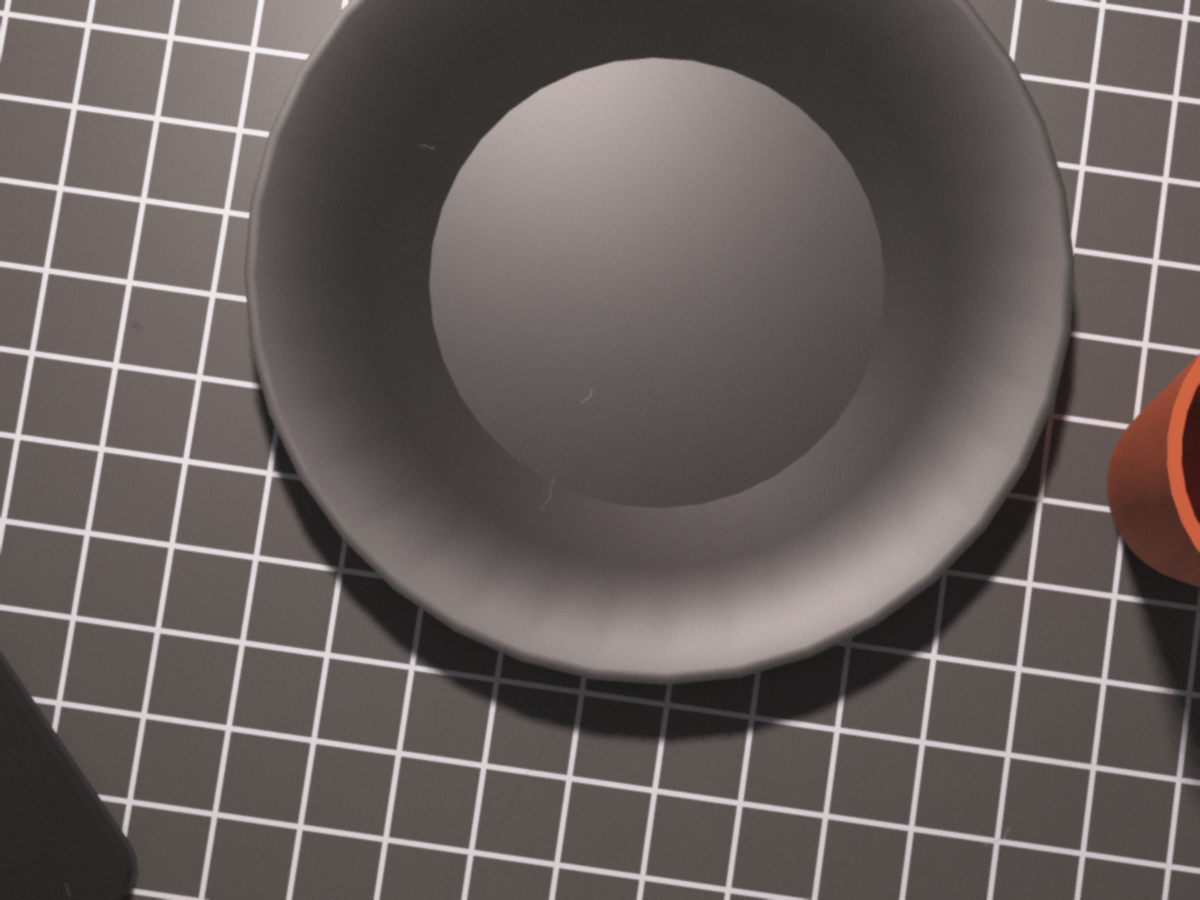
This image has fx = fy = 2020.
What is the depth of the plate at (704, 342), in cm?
49.0
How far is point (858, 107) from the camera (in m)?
0.510
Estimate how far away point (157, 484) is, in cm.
50.9
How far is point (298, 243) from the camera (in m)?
0.495
